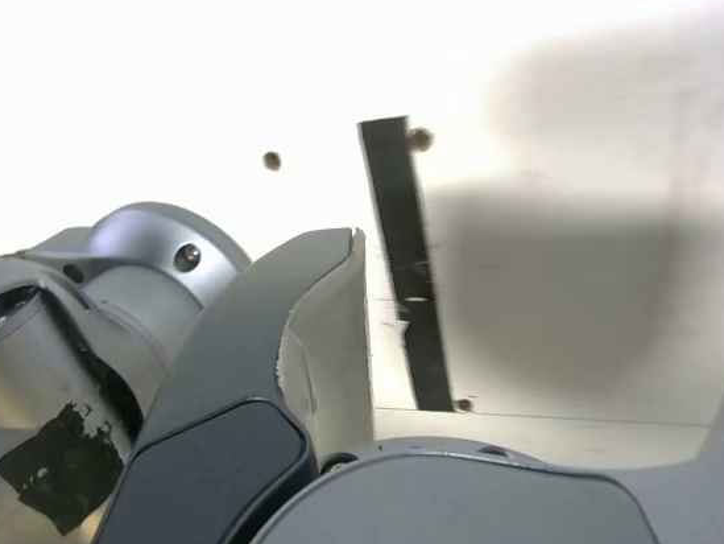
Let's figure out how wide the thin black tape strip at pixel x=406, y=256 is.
1.9 cm
